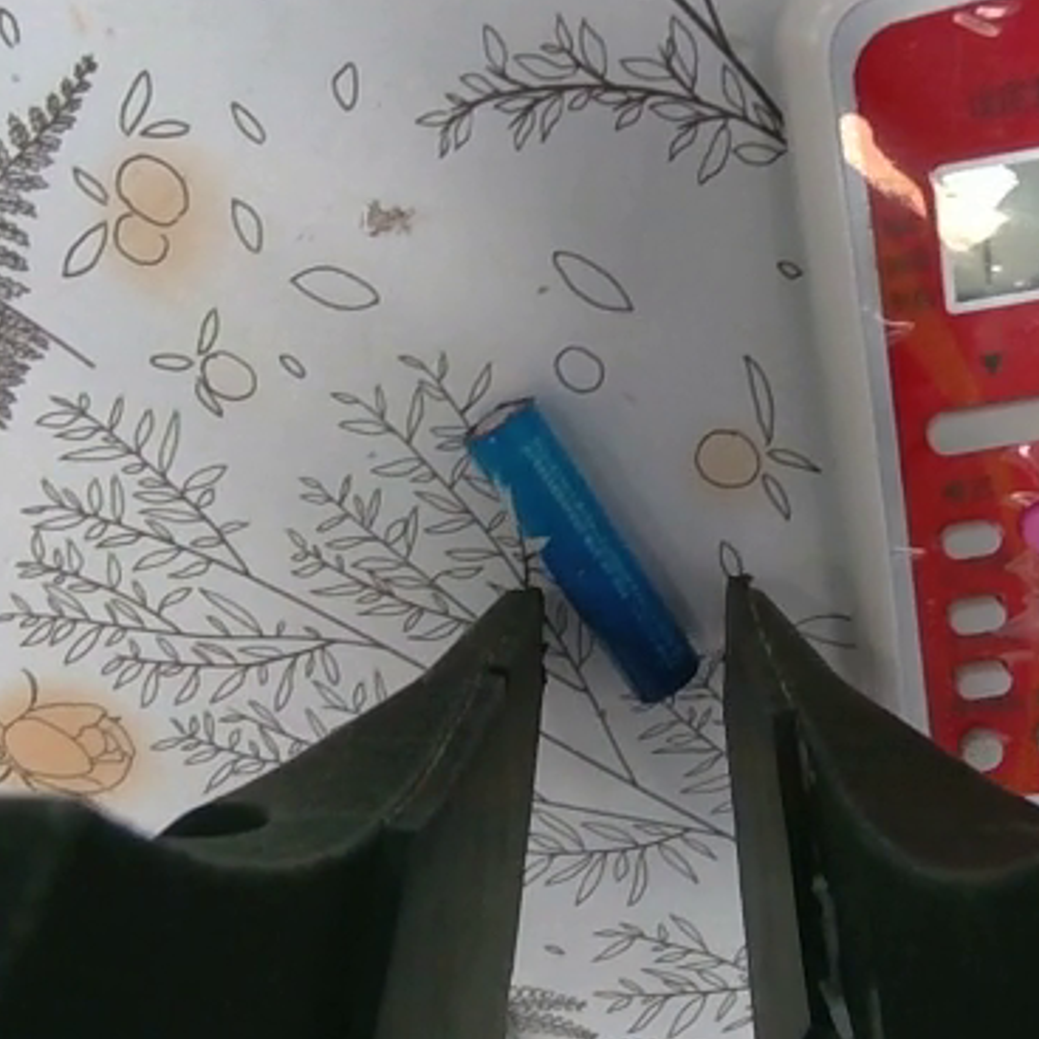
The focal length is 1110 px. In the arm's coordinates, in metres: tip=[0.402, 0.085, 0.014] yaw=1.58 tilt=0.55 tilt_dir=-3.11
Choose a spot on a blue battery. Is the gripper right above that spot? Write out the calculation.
Blue battery: at (518, 450)
Going straight down, the gripper lands at: (631, 612)
Gap right in the image ≈ -0.014 m
Gap up in the image ≈ 0.024 m
Image right, in the arm's axes = (cos(yaw), sin(yaw)) = (cos(1.58), sin(1.58)) = (-0.009, 1.000)
Image up, in the arm's axes = (-sin(yaw), cos(yaw)) = (-1.000, -0.009)
Move = gap right * image right + gap up * image up = -0.014 * (-0.009, 1.000) + 0.024 * (-1.000, -0.009) = (-0.024, -0.014) m
New position = tip + move = (0.402, 0.085) + (-0.024, -0.014) = (0.378, 0.071) m
Length of the move = sqrt((-0.024)^2 + (-0.014)^2) = 0.028 m
Lined up (within 0.02 m)? 0.028 >= 0.02, so no
